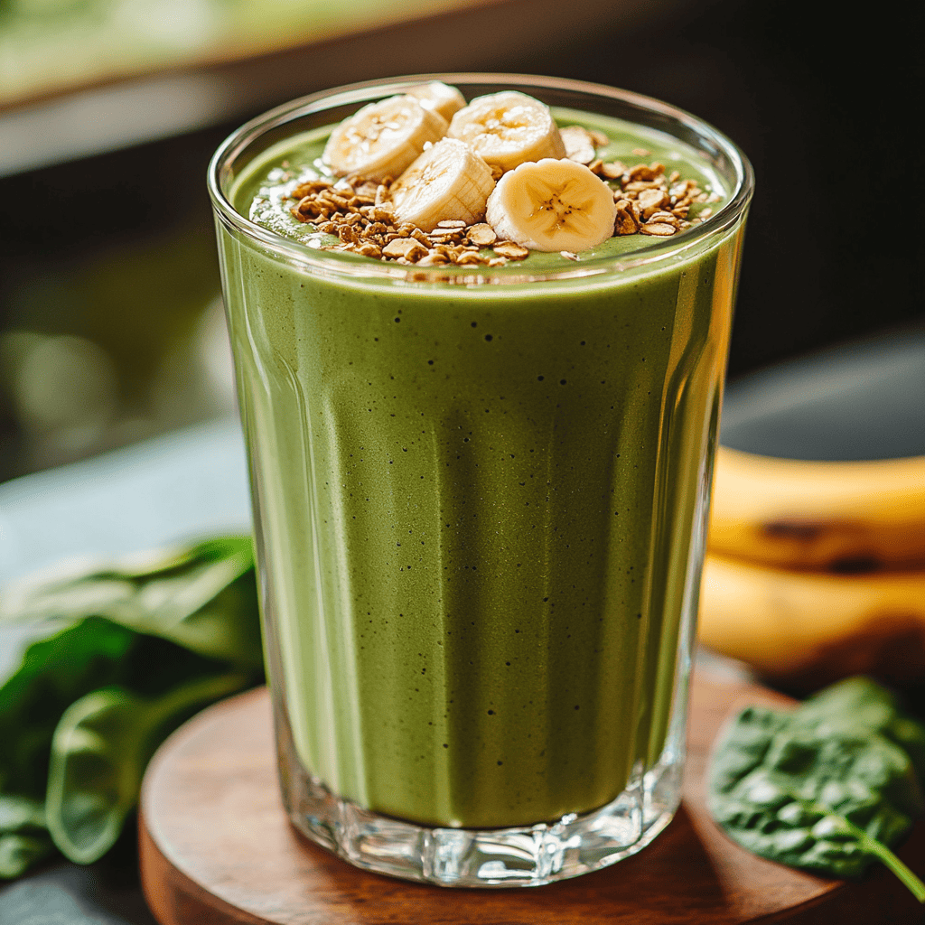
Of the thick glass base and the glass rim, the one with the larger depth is the thick glass base.
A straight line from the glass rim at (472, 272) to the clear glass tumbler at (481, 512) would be 4.2 cm long.
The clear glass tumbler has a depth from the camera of 29.1 cm.
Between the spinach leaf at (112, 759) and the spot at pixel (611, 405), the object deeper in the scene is the spinach leaf at (112, 759).
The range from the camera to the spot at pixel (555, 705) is 31.4 cm.
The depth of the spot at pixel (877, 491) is 41.8 cm.
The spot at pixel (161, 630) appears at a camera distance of 38.0 cm.
